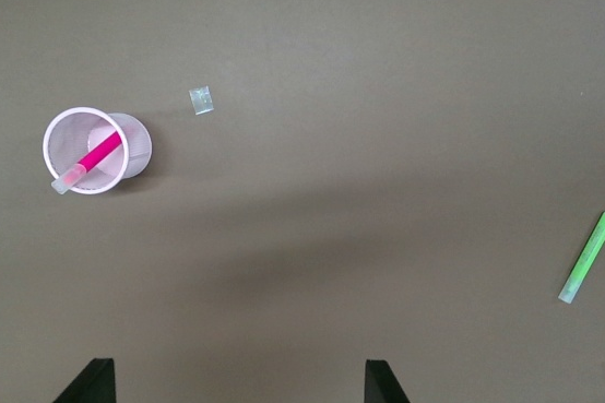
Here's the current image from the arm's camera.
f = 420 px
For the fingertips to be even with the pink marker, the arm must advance 28.7 cm.
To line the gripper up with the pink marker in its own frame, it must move 7.6 cm up.
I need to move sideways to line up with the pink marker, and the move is 19.2 cm left.
